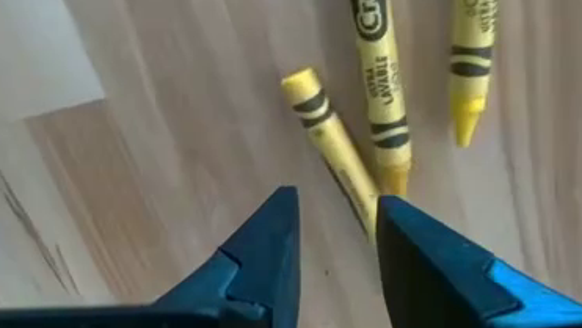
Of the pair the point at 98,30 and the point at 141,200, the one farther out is the point at 141,200.
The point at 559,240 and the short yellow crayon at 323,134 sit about 6.6 centimetres from each other.
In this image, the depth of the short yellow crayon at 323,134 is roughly 13.0 centimetres.
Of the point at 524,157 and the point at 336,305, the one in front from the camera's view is the point at 524,157.
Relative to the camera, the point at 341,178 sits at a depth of 13.5 centimetres.
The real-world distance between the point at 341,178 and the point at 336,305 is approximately 4.6 centimetres.
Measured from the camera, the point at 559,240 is 13.1 centimetres away.
